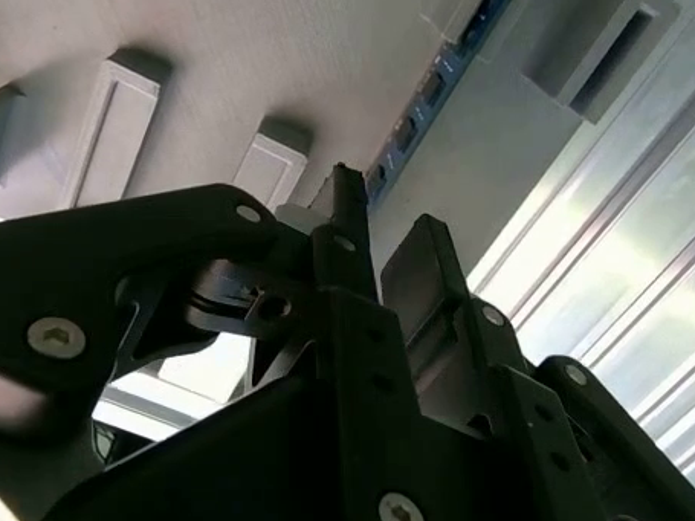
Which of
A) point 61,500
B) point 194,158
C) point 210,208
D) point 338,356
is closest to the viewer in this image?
point 61,500

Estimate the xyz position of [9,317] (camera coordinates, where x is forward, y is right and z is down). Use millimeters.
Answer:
(71, -40, 7)

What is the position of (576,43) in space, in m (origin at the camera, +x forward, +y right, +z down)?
(0.167, 0.063, -0.060)

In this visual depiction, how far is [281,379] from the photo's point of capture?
0.284 ft

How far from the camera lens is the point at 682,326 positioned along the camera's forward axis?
24.1 centimetres

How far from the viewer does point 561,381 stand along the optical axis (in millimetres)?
120

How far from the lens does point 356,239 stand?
0.126 m

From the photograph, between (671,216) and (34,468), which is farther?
(671,216)

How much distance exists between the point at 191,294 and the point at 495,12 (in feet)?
0.339

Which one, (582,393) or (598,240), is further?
(598,240)

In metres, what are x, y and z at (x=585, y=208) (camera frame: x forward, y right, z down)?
(0.214, 0.084, -0.018)

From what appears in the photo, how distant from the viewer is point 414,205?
205 millimetres

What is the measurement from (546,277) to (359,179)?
0.108 metres

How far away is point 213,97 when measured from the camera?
184mm

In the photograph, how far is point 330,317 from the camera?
3.68 inches

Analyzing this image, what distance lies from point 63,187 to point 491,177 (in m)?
0.142

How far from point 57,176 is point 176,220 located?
11.8 centimetres

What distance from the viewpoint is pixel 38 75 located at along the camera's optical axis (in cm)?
18.0

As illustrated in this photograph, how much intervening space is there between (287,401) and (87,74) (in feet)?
0.467

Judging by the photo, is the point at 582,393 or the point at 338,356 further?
the point at 582,393

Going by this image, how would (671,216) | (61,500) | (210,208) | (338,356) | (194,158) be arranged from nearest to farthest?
(61,500) → (338,356) → (210,208) → (194,158) → (671,216)

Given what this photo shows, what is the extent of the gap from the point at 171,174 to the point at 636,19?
0.143 metres

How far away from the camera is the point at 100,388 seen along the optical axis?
0.071 m
